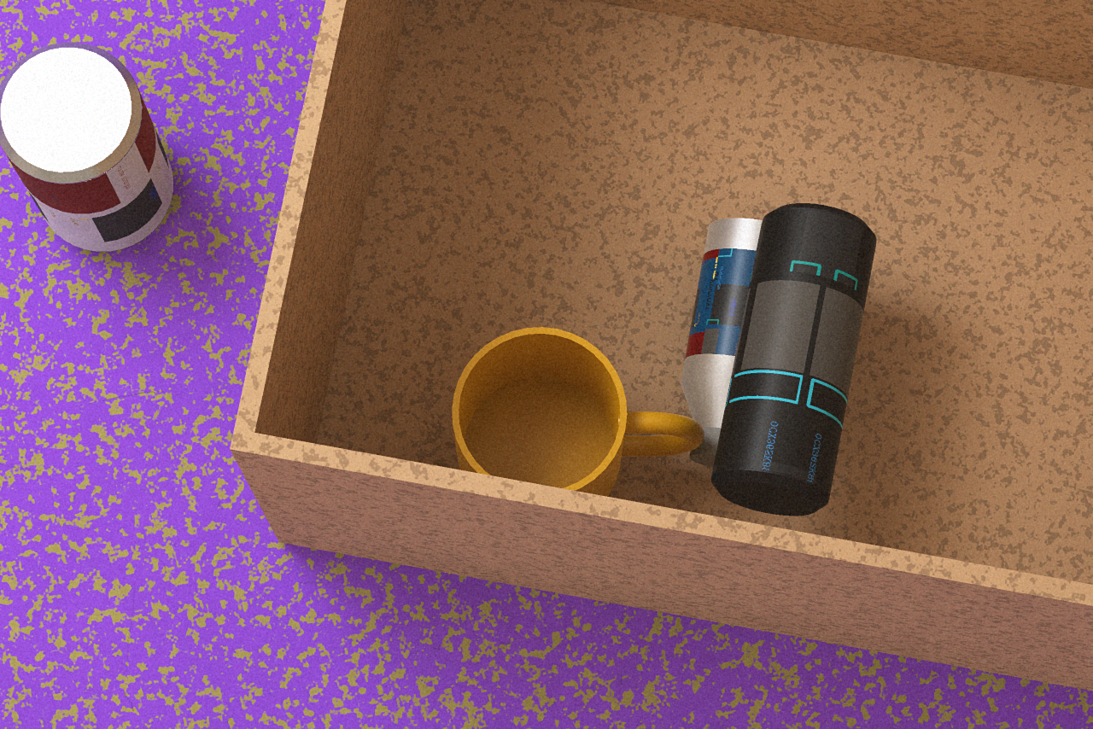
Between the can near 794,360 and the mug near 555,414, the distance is 0.14 m.
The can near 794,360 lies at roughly 1.25 m from the camera.
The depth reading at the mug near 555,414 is 1.35 m.
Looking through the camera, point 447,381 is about 1.36 m away.
